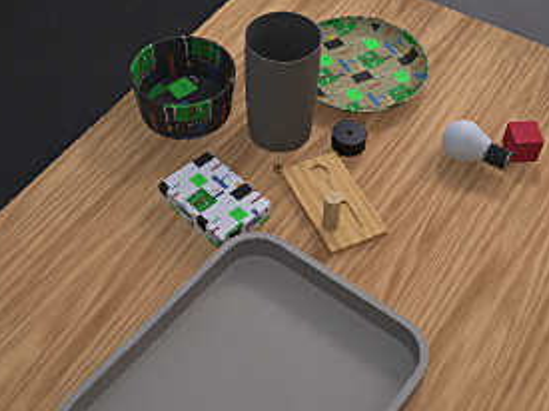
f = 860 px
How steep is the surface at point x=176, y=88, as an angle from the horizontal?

About 1°.

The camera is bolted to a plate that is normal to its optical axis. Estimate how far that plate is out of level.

About 38°.

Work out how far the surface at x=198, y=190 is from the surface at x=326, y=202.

About 0.141 m.

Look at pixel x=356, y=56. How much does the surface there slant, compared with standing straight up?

About 90°.

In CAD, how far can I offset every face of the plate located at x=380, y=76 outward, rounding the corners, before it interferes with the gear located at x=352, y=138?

About 0.016 m.

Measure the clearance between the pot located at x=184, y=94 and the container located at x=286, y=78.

About 0.018 m.

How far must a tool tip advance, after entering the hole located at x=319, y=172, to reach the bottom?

About 0.004 m.

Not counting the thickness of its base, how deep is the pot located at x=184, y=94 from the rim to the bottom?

About 0.056 m.

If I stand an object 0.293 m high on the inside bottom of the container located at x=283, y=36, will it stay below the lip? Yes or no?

No.

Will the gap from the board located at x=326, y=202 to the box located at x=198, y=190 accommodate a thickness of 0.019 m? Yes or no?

Yes.

